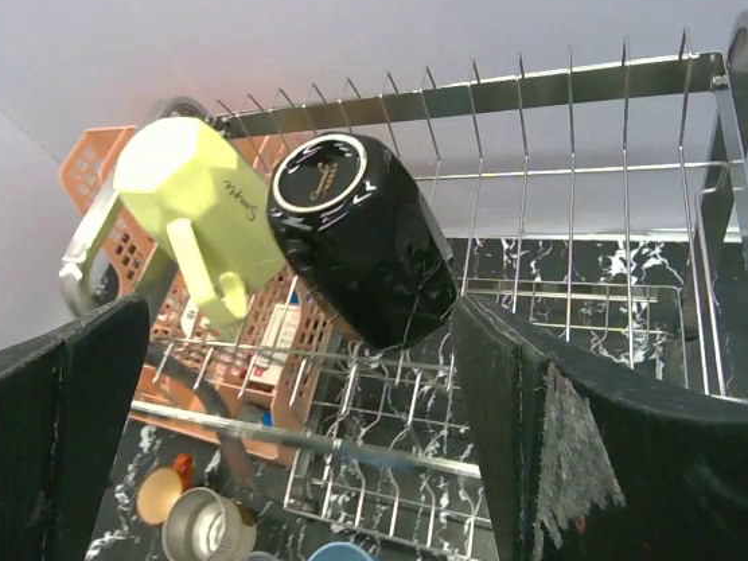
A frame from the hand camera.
Query: If the black mug located at [353, 225] and the pale yellow mug located at [186, 184] were swept leftward together in the camera's view, which of the black mug located at [353, 225] or the pale yellow mug located at [186, 184] would be at the back, liable to be bumped from behind?
Result: the black mug
Query: Was the camera aimed too far right to have the pale yellow mug located at [186, 184] centred?
Result: yes
